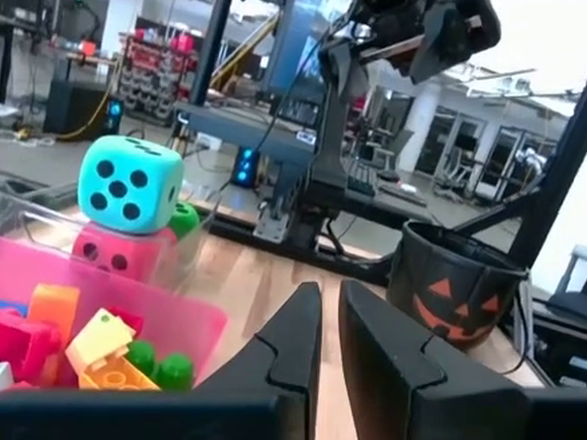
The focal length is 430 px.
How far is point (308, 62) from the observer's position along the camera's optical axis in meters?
1.092

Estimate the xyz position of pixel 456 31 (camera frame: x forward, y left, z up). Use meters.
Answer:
(0.407, -0.154, 0.178)

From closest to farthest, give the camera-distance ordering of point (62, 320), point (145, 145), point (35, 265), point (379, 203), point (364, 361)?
1. point (364, 361)
2. point (62, 320)
3. point (35, 265)
4. point (145, 145)
5. point (379, 203)

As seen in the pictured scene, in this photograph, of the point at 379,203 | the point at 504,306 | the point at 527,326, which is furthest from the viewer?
the point at 379,203

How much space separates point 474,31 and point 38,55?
17.491 feet

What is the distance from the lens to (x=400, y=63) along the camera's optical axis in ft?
1.572

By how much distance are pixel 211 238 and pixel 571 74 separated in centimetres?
449.3

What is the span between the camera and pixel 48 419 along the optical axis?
0.116 ft

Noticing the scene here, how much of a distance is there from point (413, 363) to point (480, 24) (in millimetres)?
431

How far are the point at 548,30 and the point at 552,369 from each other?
4253mm

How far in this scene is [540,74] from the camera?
4096 mm

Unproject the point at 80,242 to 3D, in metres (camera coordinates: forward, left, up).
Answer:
(0.423, 0.209, -0.022)

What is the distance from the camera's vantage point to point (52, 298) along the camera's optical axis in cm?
32.3

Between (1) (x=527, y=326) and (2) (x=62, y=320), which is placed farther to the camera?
(1) (x=527, y=326)

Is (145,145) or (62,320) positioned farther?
(145,145)

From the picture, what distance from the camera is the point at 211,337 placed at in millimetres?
372

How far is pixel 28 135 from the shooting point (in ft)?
14.269

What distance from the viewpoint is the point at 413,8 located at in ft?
1.465

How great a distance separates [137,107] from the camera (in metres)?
4.752

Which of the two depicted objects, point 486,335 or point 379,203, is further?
point 379,203

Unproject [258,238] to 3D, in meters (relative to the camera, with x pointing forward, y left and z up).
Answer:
(0.749, 0.060, -0.032)

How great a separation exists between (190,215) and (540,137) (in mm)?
4851

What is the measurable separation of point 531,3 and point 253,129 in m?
3.973
